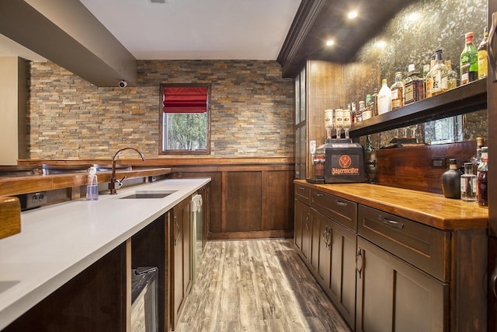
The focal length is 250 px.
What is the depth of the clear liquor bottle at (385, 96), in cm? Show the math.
Edges: (384, 78), (384, 113)
True size ≈ 29.8 cm
Size in the image = 113 − 78 = 35 px
Depth = focal length × true size / size in the image = 250 × 29.8 / 35 = 212.9 cm
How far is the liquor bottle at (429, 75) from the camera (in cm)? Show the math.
Edges: (432, 55), (427, 97)
True size ≈ 27.0 cm
Size in the image = √((432 − 427)² + (97 − 55)²) = 42 px
Depth = focal length × true size / size in the image = 250 × 27.0 / 42 = 160.7 cm
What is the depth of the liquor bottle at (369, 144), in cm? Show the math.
Edges: (367, 135), (370, 151)
True size ≈ 17.2 cm
Size in the image = √((370 − 367)² + (151 − 135)²) = 16 px
Depth = focal length × true size / size in the image = 250 × 17.2 / 16 = 268.8 cm
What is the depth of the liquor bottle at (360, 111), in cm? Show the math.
Edges: (361, 100), (358, 122)
True size ≈ 22.2 cm
Size in the image = √((361 − 358)² + (122 − 100)²) = 22 px
Depth = focal length × true size / size in the image = 250 × 22.2 / 22 = 252.3 cm
